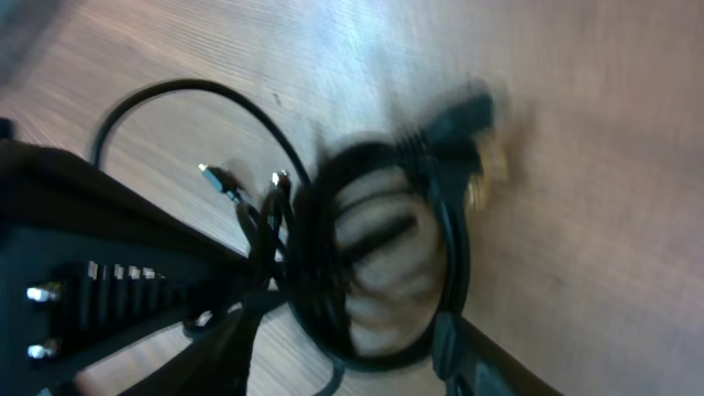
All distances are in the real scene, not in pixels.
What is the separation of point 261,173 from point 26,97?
0.37 meters

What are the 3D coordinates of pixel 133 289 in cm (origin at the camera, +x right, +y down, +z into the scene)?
(-7.4, 3.2, 12.3)

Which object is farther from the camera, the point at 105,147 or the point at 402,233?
the point at 105,147

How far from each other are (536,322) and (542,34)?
0.13 m

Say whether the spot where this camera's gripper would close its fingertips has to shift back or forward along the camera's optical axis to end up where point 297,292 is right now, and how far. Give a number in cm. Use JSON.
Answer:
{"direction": "forward", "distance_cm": 5.4}

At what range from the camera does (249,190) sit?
0.25 meters

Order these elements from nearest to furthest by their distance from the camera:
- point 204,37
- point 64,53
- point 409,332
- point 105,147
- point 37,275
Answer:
point 37,275 → point 409,332 → point 204,37 → point 105,147 → point 64,53

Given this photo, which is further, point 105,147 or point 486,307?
point 105,147

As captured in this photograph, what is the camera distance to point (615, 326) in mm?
149

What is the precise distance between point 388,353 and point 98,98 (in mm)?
346

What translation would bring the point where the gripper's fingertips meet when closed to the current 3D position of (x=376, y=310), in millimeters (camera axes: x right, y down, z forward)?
(16, 30, 108)

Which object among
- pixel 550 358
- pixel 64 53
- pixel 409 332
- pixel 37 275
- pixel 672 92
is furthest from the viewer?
pixel 64 53

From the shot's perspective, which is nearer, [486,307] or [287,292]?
[287,292]

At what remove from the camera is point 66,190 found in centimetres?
10.4

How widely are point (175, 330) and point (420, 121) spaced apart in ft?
0.85

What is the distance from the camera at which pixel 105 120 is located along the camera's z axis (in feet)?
1.09

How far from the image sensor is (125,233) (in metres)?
0.10

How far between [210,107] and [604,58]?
0.782 ft

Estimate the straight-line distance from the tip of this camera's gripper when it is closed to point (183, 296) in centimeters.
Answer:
6.6

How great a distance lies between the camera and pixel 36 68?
1.296 feet

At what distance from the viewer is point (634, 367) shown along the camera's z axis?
14.7cm

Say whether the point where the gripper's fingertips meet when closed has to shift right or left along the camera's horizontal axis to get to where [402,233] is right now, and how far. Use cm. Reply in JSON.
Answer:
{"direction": "right", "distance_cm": 2.9}

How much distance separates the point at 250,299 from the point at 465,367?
0.09 metres

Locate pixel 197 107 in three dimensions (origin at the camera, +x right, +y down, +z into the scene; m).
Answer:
(-0.114, -0.068, 0.269)

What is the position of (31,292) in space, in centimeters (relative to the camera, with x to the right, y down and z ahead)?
(-8.6, 2.6, 9.5)

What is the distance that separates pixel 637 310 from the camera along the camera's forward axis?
146mm

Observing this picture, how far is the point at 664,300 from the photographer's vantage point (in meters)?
0.14
